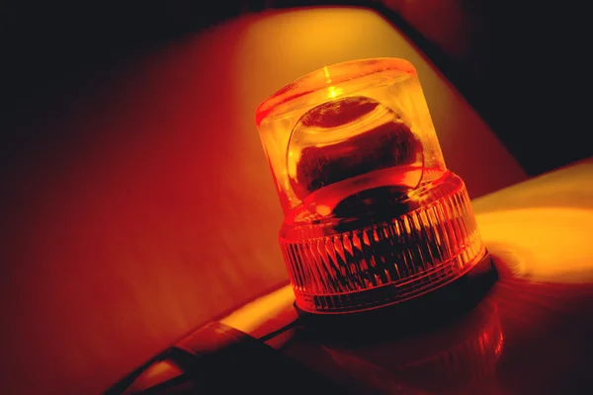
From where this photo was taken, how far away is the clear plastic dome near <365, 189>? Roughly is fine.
approximately 420 mm
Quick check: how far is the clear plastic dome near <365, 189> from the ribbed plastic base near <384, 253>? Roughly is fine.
approximately 49 mm
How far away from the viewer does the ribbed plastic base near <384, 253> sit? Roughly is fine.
approximately 398 mm
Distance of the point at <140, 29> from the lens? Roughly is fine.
approximately 557 mm
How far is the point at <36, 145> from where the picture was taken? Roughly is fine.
approximately 514 mm
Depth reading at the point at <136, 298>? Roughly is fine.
approximately 535 mm
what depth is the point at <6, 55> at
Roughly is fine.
approximately 509 mm
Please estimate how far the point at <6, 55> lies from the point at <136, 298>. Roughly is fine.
approximately 236 mm
